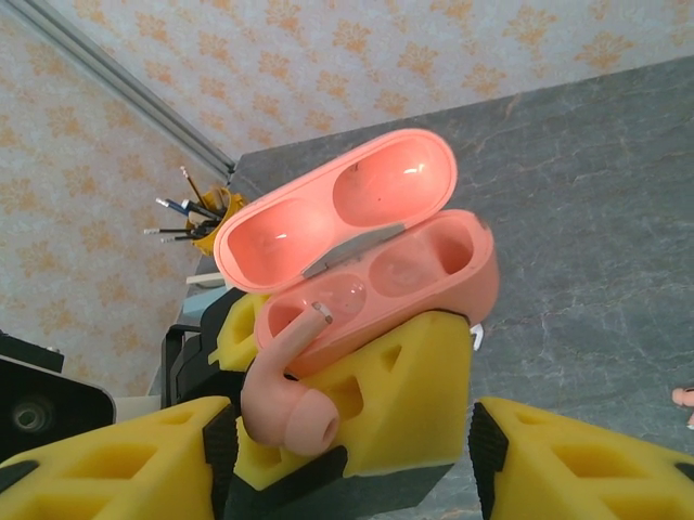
Camera-to-salmon-orange stemmed plastic earbud at pixel (284, 395) range, in centimetres?
Its depth is about 8.8 centimetres.
How far back from the lens is the spot at (164, 244), in centimetres?
About 82.2 centimetres from the camera.
Out of the spot at (133, 171) and the salmon-pink pebble-shaped plastic charging case at pixel (418, 284), which is closer in?
Pretty sure it's the salmon-pink pebble-shaped plastic charging case at pixel (418, 284).
The spot at (236, 321): how much farther than the spot at (468, 219), in centimetres?
By about 2.8 centimetres.
Checking: how far is the spot at (673, 105) from my camera right now, in centimetres?
The depth is 46.4 centimetres.
So how far away from us is the spot at (194, 459) in this picture, in centimetres?
The camera is 7.2 centimetres from the spot at (194, 459).
